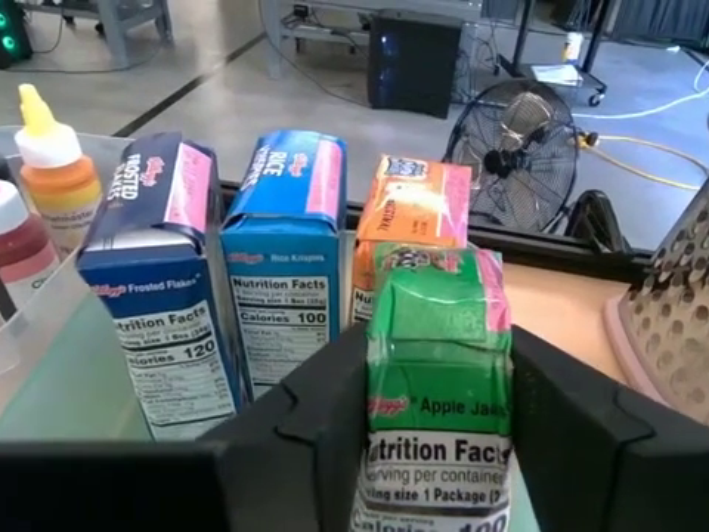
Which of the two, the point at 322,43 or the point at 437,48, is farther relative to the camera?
the point at 322,43

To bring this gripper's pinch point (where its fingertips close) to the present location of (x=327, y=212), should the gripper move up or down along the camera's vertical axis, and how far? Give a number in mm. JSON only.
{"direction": "up", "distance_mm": 37}

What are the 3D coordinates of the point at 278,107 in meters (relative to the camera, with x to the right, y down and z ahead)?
(-0.406, -0.860, 2.634)

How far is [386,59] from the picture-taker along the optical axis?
2.499 m

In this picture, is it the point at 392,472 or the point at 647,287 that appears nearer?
the point at 392,472

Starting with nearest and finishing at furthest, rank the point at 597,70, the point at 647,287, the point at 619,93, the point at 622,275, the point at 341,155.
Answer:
the point at 341,155 < the point at 647,287 < the point at 622,275 < the point at 619,93 < the point at 597,70

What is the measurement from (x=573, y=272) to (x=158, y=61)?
329.9 centimetres

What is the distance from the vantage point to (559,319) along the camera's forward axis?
1.015 ft

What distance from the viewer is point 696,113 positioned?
2825 millimetres

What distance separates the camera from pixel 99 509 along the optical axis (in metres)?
0.037

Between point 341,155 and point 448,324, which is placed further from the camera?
point 341,155

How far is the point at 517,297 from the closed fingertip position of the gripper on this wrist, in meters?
0.236

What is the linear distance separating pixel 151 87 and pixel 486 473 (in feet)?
10.044

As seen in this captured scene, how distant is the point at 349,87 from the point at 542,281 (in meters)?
2.771

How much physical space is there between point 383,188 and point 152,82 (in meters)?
3.043

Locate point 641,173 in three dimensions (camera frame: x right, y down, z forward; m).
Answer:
(1.394, -0.448, 2.211)

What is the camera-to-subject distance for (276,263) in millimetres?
171

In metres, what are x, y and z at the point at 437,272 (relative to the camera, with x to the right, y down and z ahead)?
(0.018, 0.001, 0.103)

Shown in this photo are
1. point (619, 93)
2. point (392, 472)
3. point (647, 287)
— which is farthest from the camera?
point (619, 93)

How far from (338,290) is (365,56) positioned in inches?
135.50

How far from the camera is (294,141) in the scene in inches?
8.09

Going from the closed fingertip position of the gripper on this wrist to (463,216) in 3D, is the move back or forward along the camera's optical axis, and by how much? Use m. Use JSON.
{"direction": "forward", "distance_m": 0.069}

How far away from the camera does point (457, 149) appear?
1.731 meters

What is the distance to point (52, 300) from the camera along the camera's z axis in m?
0.233

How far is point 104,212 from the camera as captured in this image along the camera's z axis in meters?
0.165

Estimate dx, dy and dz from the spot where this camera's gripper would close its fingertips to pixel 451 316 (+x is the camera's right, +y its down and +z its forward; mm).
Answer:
(0, -8, -15)

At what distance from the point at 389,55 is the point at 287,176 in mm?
2536
